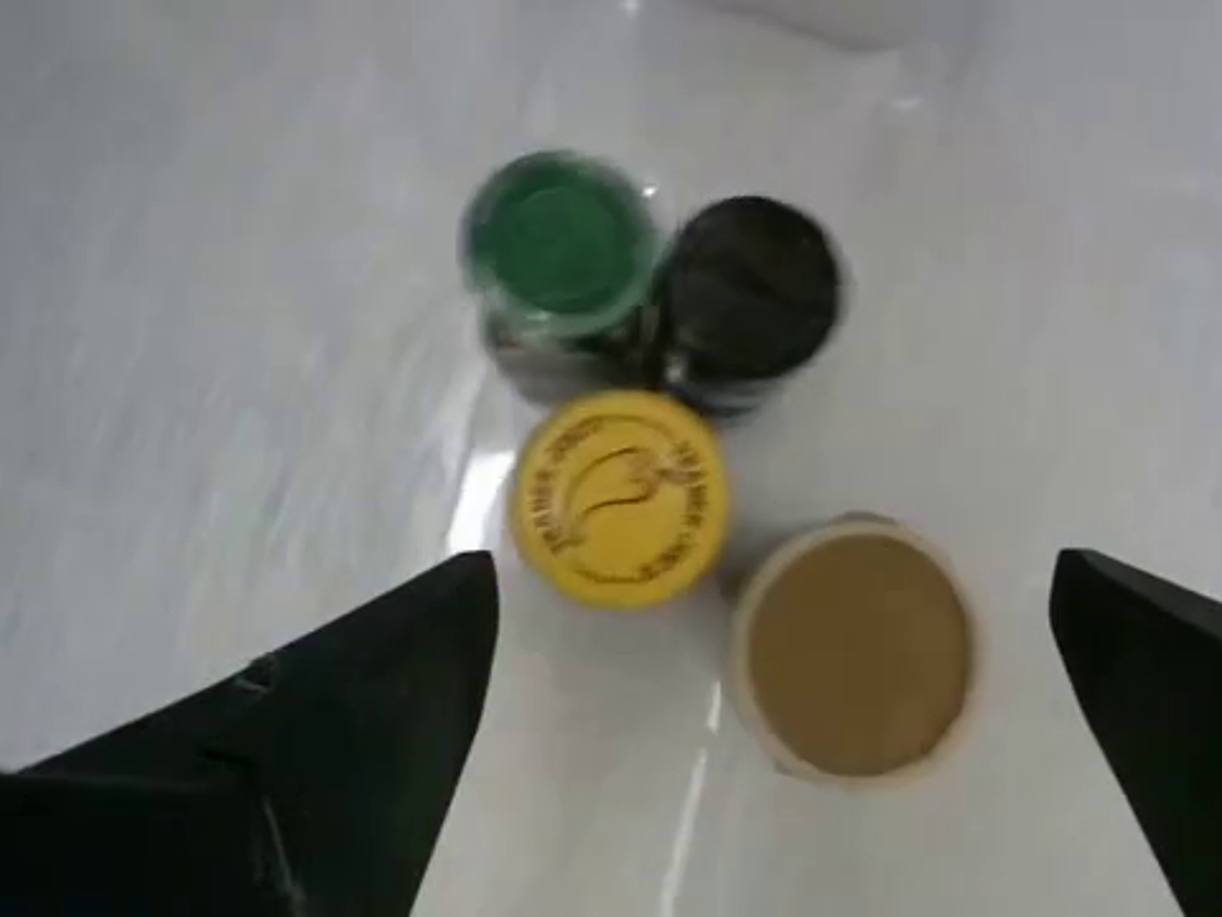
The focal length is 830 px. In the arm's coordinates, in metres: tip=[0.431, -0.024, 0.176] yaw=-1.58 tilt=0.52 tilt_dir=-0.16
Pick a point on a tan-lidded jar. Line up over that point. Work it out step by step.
Tan-lidded jar: at (854, 625)
Spot straight below the gripper: (734, 593)
Gap right in the picture ≈ 0.026 m
Gap up in the picture ≈ -0.007 m
Picture right, in the arm's axes = (cos(yaw), sin(yaw)) = (cos(-1.58), sin(-1.58)) = (-0.009, -1.000)
Picture up, in the arm's axes = (-sin(yaw), cos(yaw)) = (1.000, -0.009)
Move = gap right × picture right + gap up × picture up = 0.026 × (-0.009, -1.000) + (-0.007) × (1.000, -0.009) = (-0.007, -0.026) m
New position = tip + move = (0.431, -0.024) + (-0.007, -0.026) = (0.424, -0.050) m
Distance to move = √((-0.007)² + (-0.026)²) = 0.027 m
Lined up to begin with (within 0.02 m)? 0.027 ≥ 0.02, so no
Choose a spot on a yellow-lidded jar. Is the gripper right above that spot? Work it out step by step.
Yellow-lidded jar: at (622, 500)
Spot straight below the gripper: (734, 593)
Gap right in the picture ≈ -0.024 m
Gap up in the picture ≈ 0.020 m
Picture right, in the arm's axes = (cos(yaw), sin(yaw)) = (cos(-1.58), sin(-1.58)) = (-0.009, -1.000)
Picture up, in the arm's axes = (-sin(yaw), cos(yaw)) = (1.000, -0.009)
Move = gap right × picture right + gap up × picture up = -0.024 × (-0.009, -1.000) + 0.020 × (1.000, -0.009) = (0.020, 0.024) m
New position = tip + move = (0.431, -0.024) + (0.020, 0.024) = (0.451, 0.000) m
Distance to move = √(0.020² + 0.024²) = 0.031 m
Lined up (within 0.02 m)? 0.031 ≥ 0.02, so no
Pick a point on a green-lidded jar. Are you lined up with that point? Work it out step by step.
Green-lidded jar: at (558, 230)
Spot straight below the gripper: (734, 593)
Gap right in the picture ≈ -0.040 m
Gap up in the picture ≈ 0.080 m
Picture right, in the arm's axes = (cos(yaw), sin(yaw)) = (cos(-1.58), sin(-1.58)) = (-0.009, -1.000)
Picture up, in the arm's axes = (-sin(yaw), cos(yaw)) = (1.000, -0.009)
Move = gap right × picture right + gap up × picture up = -0.040 × (-0.009, -1.000) + 0.080 × (1.000, -0.009) = (0.080, 0.039) m
New position = tip + move = (0.431, -0.024) + (0.080, 0.039) = (0.511, 0.015) m
Distance to move = √(0.080² + 0.039²) = 0.089 m
Lined up (within 0.02 m)? 0.089 ≥ 0.02, so no
